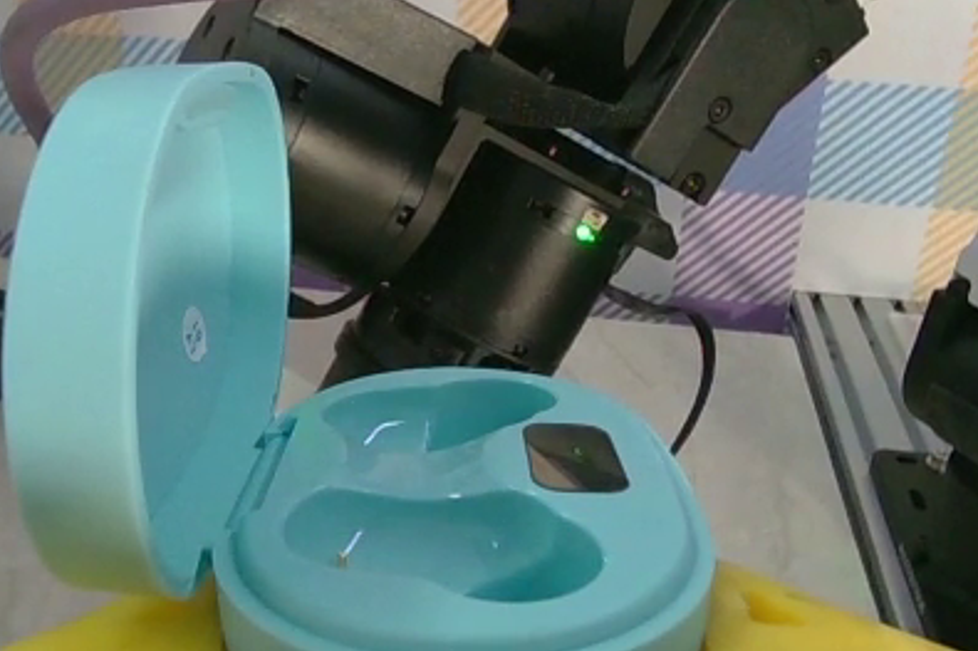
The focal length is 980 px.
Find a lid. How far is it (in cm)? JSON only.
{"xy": [201, 186], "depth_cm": 8.8}
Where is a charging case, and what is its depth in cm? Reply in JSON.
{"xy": [459, 563], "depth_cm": 7.5}
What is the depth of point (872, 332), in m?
0.69
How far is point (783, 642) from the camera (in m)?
0.07
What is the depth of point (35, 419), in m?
0.06
